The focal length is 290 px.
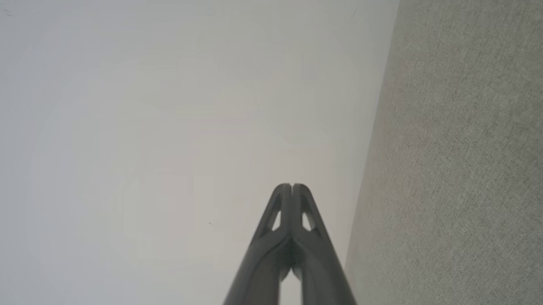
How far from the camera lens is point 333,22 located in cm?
50.4

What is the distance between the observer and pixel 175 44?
500 millimetres

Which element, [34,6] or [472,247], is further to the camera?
[34,6]

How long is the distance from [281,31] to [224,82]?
0.13 m

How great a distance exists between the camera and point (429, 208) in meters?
0.21

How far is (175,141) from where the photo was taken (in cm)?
56.1

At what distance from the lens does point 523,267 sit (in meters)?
0.13

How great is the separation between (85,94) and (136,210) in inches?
9.36

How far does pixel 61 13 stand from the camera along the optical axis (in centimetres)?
47.3

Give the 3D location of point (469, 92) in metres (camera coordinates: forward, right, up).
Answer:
(0.174, 0.122, 0.037)

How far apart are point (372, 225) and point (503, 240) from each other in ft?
0.63

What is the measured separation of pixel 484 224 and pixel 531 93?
0.07 meters

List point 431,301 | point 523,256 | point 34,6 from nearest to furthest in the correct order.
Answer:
point 523,256 < point 431,301 < point 34,6

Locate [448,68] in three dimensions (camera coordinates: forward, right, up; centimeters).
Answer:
(19.8, 12.2, 5.9)

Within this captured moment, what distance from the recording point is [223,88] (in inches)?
20.79

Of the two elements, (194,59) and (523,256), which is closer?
(523,256)

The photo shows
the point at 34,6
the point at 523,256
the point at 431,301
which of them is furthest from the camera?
the point at 34,6

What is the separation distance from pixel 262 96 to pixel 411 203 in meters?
0.35

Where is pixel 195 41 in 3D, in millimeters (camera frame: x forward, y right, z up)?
(500, -124, 182)

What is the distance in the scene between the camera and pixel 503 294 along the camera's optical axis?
14.5cm

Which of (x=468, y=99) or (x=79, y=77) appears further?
(x=79, y=77)

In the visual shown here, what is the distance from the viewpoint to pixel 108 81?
51.5cm

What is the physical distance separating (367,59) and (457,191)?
1.298 feet
